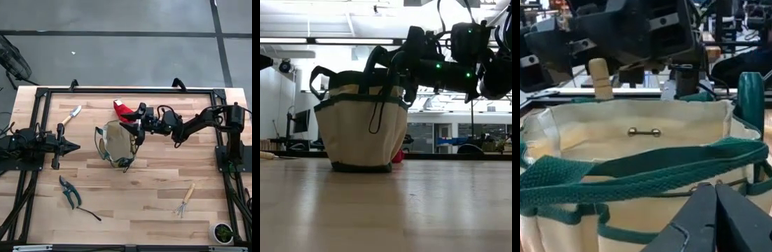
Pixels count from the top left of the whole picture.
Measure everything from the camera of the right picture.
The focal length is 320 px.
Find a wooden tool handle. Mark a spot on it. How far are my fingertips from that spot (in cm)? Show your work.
Where the fingertips would meet: at (715, 205), depth ≈ 11.0 cm
Wooden tool handle: at (600, 76), depth ≈ 31.3 cm
Forward = object depth - fingertip depth = 31.3 - 11.0 = 20.3 cm
Right of the fingertips ≈ -9.4 cm
Down from the fingertips ≈ -9.1 cm
Distance = √(forward² + right² + down²) = √(20.3² + (-9.4)² + (-9.1)²) = 24.2 cm
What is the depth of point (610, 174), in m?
0.188
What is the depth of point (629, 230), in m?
0.181
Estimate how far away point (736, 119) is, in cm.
28.4
